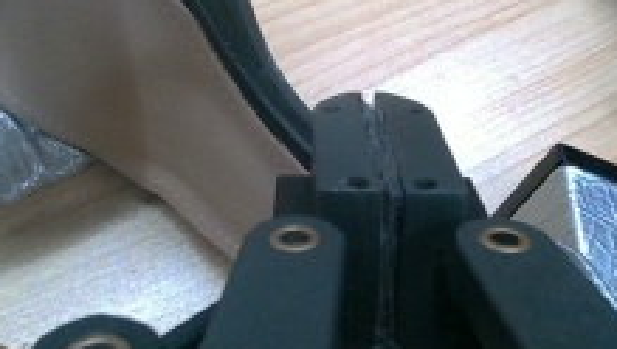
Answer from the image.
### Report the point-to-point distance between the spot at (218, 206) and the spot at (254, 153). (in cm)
I'd say 3.4 centimeters.

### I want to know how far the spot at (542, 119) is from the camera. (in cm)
The depth is 20.5 centimeters.

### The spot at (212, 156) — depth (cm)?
12.9 centimeters from the camera.

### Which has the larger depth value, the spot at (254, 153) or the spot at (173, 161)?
It would be the spot at (173, 161).

